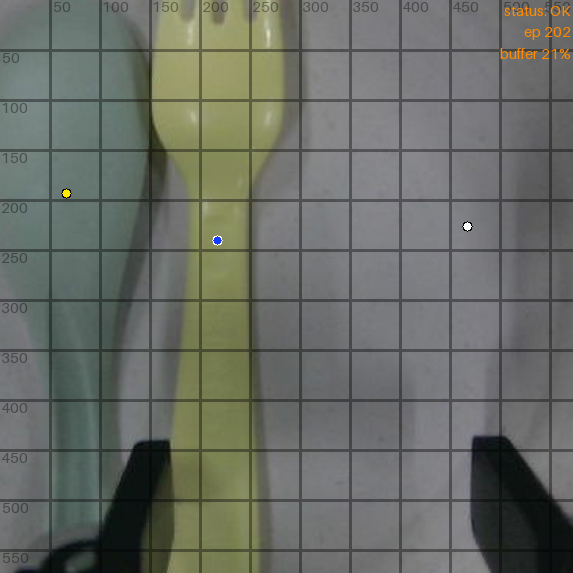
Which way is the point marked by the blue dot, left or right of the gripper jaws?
Left

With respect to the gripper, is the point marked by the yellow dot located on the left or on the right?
Left

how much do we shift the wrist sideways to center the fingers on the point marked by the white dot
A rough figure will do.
31 millimetres to the right

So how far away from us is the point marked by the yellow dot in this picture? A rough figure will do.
148 millimetres

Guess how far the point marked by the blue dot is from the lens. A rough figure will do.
155 millimetres

